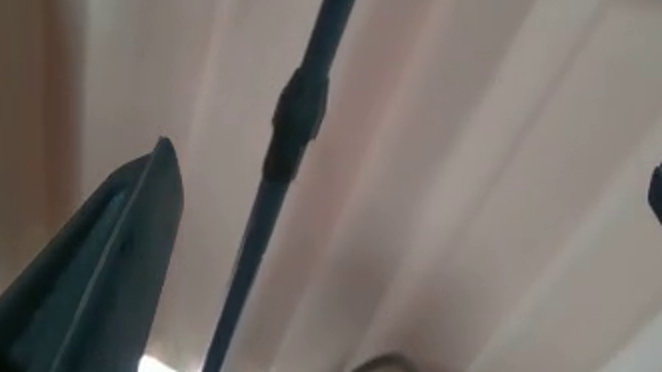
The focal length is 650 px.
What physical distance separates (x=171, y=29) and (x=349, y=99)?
20.3 centimetres

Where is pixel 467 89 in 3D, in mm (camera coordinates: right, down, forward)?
(147, -103, 686)

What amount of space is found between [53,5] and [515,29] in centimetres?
46.1

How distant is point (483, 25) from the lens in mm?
641

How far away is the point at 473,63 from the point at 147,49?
1.127ft

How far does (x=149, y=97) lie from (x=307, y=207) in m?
0.24

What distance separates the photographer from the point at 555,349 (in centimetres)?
86.8

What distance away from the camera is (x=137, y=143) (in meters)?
0.79

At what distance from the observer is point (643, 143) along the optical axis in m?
0.66

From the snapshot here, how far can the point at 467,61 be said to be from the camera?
66.8 centimetres

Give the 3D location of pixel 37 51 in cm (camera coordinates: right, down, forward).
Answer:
(-30.8, -14.2, 70.6)

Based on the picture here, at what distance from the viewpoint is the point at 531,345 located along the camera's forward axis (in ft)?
2.86

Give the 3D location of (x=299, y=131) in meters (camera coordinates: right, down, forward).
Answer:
(-0.020, -0.037, 0.443)

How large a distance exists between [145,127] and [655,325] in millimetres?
684

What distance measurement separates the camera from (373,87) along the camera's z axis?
28.44 inches

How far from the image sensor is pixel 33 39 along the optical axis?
69.6cm

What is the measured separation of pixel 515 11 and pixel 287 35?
23.3 cm

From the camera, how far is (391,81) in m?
0.71
